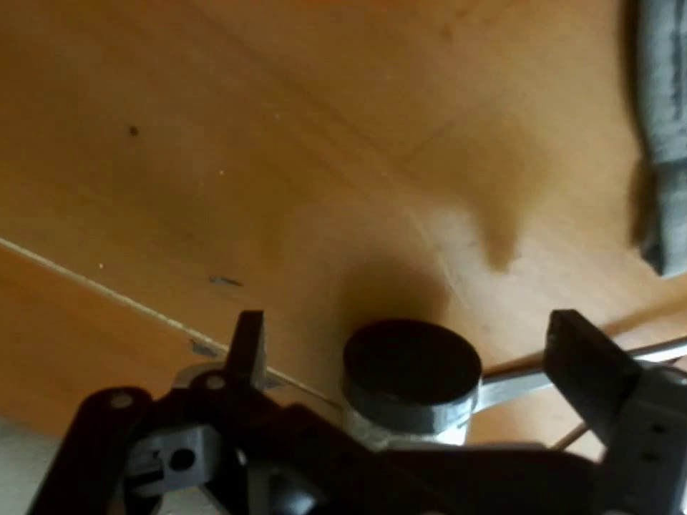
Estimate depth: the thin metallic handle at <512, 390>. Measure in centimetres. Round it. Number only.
20

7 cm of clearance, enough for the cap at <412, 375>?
Yes

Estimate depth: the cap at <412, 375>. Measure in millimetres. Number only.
165

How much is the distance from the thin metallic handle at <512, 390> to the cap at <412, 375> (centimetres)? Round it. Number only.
6

